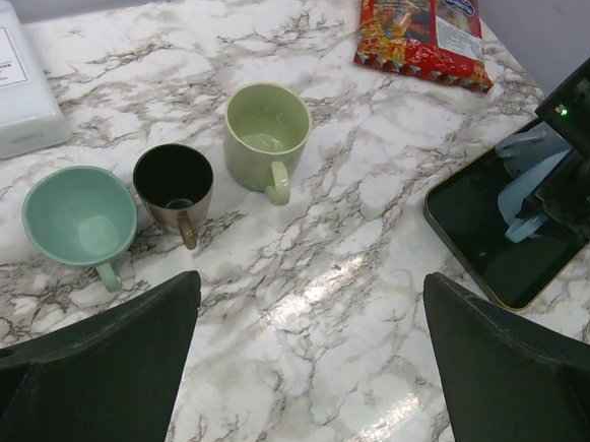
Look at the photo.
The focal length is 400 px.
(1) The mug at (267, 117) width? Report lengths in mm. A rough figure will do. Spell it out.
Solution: Seventy-seven millimetres.
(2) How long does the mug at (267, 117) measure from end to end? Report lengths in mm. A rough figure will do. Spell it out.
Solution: One hundred fourteen millimetres.
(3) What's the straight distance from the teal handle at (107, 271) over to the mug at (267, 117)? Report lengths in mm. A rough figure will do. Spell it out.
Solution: Two hundred thirty-two millimetres.
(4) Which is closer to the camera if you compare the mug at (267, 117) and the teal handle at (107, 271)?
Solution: The teal handle.
